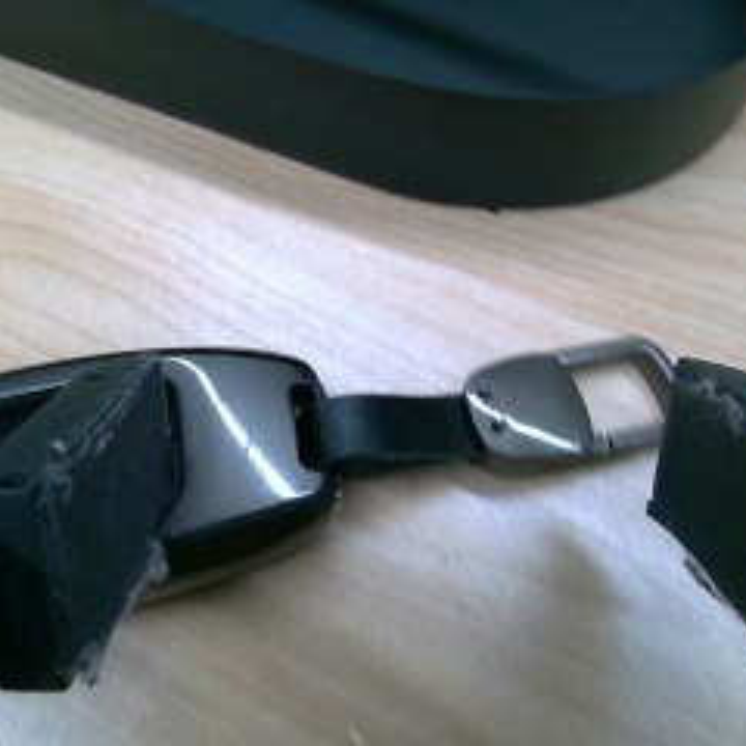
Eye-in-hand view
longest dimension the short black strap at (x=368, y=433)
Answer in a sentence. The length of the short black strap at (x=368, y=433) is about 0.031 m.
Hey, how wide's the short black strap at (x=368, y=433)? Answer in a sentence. Side to side, the width of the short black strap at (x=368, y=433) is about 0.012 m.
